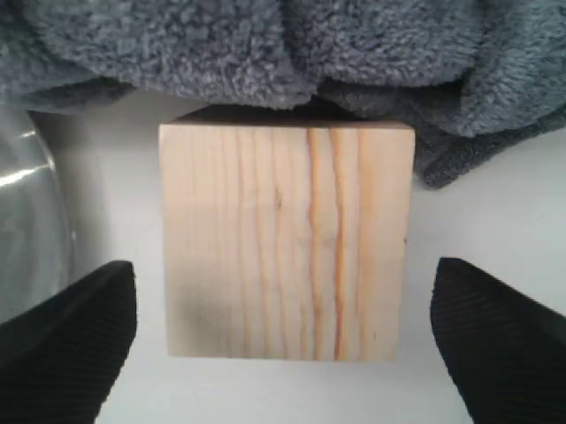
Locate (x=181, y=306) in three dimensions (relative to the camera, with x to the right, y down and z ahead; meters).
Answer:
(-0.033, 0.038, 0.145)

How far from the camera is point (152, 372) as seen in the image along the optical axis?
245 millimetres

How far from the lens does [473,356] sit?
9.9cm

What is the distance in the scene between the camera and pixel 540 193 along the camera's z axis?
214 millimetres

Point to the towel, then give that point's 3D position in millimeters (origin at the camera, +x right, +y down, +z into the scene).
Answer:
(283, 53), at (0, -33, 105)

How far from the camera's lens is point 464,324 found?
0.337 feet

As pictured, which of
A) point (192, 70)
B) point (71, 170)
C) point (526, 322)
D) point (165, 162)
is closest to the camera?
point (526, 322)

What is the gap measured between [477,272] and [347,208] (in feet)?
0.14

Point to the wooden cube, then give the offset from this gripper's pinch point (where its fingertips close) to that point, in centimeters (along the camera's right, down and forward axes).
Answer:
(287, 243), offset (0.0, -1.6, 1.9)

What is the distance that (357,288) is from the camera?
0.465 ft

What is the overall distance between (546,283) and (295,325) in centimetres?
15.4

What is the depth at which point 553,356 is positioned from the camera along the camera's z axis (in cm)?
7.1

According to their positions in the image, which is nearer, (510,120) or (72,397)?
(72,397)

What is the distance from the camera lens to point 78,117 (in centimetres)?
20.9

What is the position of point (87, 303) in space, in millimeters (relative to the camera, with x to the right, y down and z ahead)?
(-40, 23, 92)

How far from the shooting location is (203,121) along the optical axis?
0.14 metres

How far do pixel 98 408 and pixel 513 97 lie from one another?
0.467ft

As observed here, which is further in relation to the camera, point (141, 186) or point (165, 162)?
point (141, 186)

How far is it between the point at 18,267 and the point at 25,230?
2.2 cm
